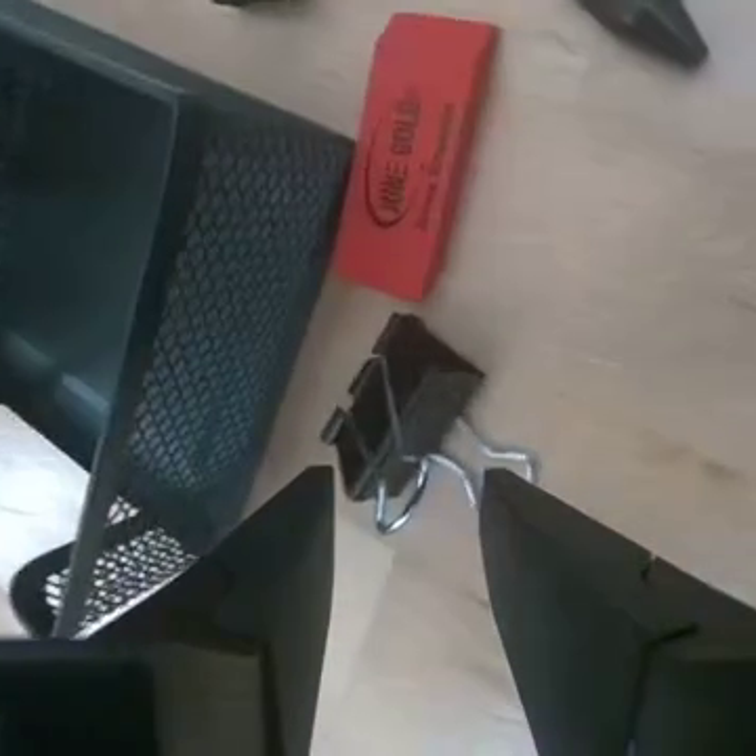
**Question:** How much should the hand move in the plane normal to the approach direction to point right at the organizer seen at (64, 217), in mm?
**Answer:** left 87 millimetres, up 32 millimetres

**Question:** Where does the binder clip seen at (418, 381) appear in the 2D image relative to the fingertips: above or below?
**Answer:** above

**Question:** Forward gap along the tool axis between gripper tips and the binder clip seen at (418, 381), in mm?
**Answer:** 22 millimetres

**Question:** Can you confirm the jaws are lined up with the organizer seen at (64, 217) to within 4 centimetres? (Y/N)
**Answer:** N

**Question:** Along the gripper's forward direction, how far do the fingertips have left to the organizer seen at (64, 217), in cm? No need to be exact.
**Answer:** 8 centimetres

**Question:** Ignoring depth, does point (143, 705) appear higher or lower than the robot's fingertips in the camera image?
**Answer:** lower

